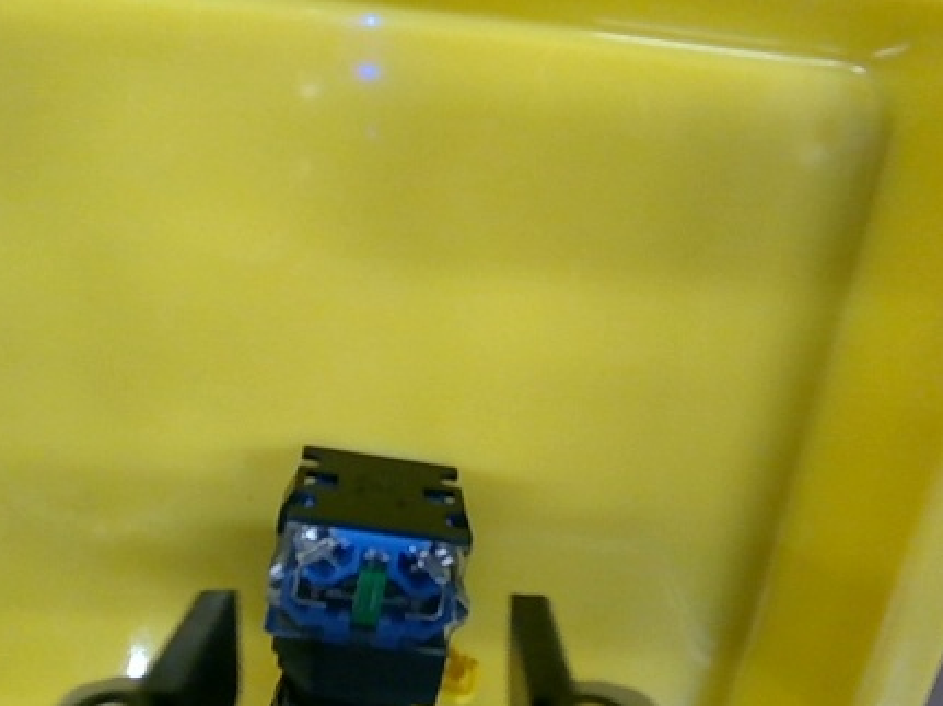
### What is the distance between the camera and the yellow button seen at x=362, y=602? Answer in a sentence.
The image puts the yellow button seen at x=362, y=602 at a depth of 15.3 centimetres.

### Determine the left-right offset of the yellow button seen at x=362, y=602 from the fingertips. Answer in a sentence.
To be in line with the yellow button seen at x=362, y=602, the fingertips should slide 0.2 centimetres to the left.

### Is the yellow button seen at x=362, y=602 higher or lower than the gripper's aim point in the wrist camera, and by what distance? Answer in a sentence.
From the hand camera's perspective, the yellow button seen at x=362, y=602 is offset from the gripper centerline by 1.2 centimetres up.

